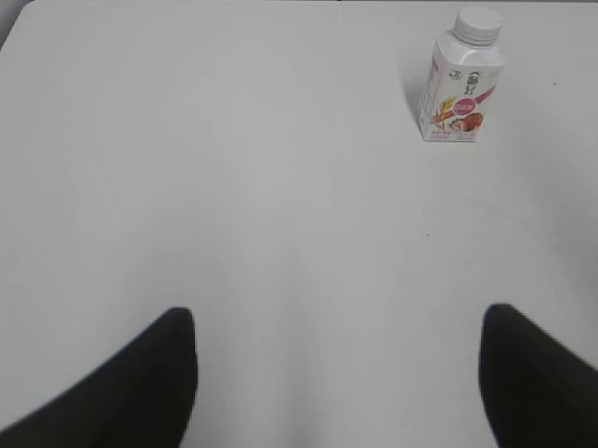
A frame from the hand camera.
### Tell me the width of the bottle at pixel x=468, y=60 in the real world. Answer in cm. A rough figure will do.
6 cm

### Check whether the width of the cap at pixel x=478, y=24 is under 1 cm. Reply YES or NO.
NO

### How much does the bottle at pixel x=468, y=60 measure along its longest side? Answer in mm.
122 mm

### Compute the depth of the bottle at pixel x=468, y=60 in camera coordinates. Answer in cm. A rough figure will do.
43 cm

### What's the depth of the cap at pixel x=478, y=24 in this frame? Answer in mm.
415 mm

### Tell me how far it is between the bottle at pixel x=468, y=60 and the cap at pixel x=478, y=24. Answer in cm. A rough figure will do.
3 cm

